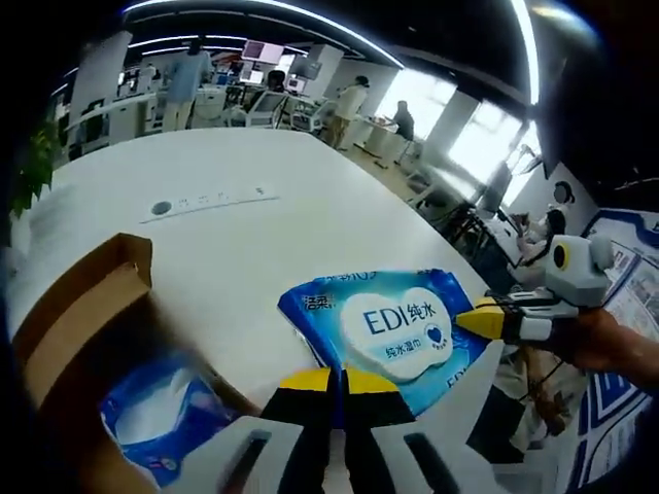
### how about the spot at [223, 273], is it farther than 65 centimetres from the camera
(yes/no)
no

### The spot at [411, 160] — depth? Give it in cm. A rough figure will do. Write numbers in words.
three hundred seventy centimetres

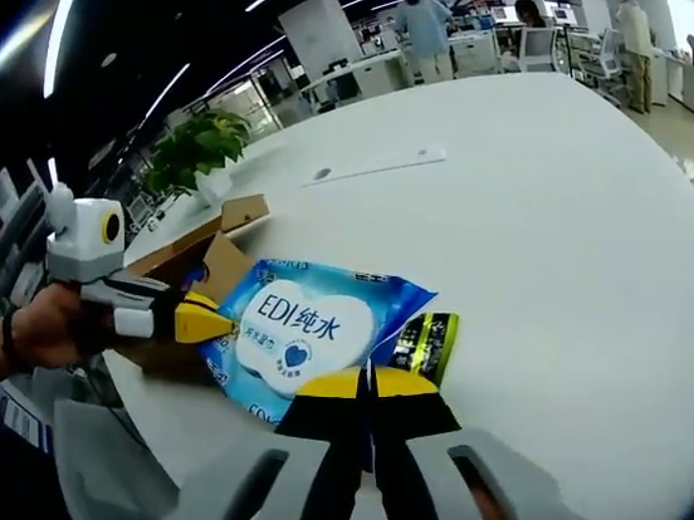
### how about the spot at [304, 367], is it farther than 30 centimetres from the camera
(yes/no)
no

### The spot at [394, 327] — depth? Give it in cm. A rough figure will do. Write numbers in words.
thirteen centimetres

